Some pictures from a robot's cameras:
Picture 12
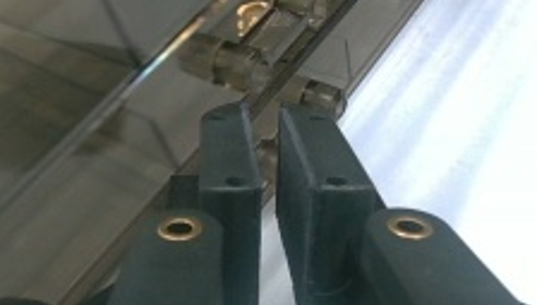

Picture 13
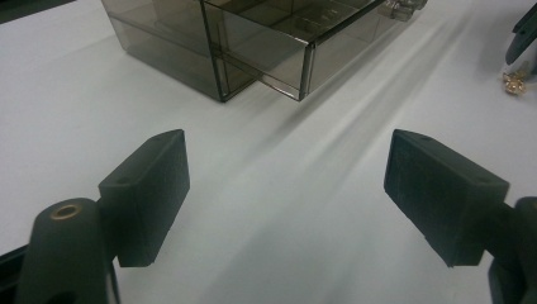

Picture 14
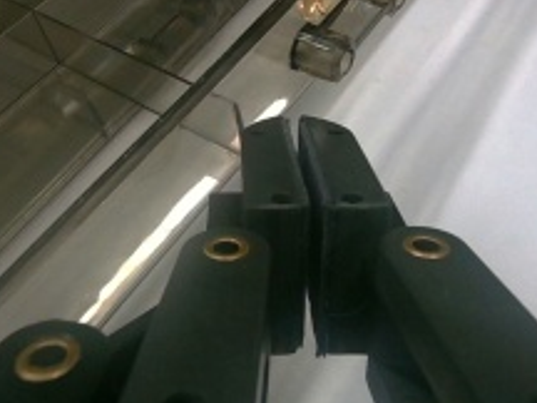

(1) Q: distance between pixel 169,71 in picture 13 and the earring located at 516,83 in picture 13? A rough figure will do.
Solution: 25 cm
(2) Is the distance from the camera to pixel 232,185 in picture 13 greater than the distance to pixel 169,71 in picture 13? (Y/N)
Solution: N
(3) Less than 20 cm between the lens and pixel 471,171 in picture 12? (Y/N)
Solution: Y
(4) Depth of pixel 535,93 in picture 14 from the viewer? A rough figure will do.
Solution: 16 cm
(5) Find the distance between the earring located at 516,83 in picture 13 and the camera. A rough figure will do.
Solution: 19 cm
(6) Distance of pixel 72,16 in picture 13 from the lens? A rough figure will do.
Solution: 32 cm
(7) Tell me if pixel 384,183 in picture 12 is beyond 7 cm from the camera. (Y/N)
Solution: Y
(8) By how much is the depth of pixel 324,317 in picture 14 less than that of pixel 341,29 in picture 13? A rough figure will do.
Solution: 5 cm
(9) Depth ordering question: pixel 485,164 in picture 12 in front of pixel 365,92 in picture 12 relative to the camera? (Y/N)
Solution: Y
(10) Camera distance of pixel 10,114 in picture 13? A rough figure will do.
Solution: 20 cm
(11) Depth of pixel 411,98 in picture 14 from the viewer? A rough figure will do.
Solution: 17 cm
